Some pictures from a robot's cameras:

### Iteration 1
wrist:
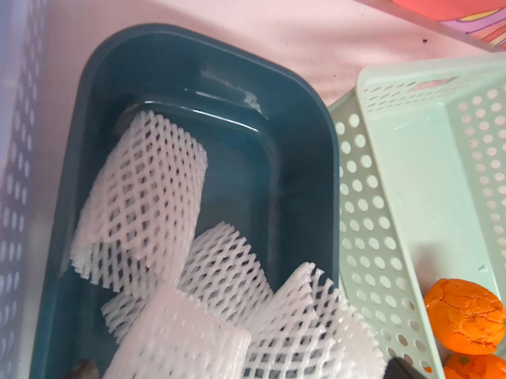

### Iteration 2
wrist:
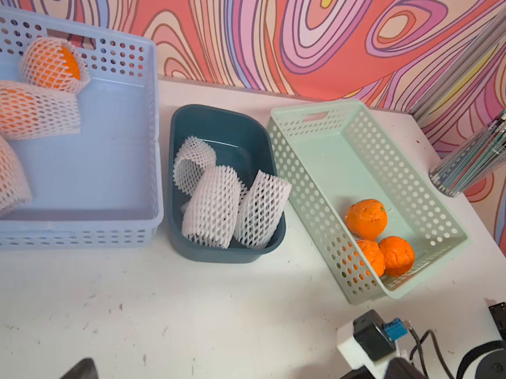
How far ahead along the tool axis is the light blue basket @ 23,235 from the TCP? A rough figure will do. 0.21 m ahead.

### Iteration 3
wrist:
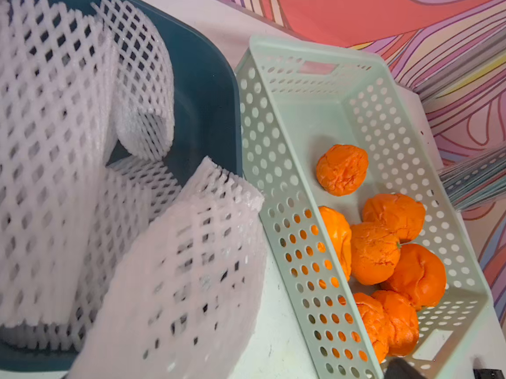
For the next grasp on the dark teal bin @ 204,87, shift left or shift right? Going by the photo, left.
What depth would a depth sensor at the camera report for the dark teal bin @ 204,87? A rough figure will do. Somewhere near 0.29 m.
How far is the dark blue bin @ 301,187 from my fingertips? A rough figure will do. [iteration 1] 0.16 m away.
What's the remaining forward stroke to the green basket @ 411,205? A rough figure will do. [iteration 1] Looks like 0.23 m.
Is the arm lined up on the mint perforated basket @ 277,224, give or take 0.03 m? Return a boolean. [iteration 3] False
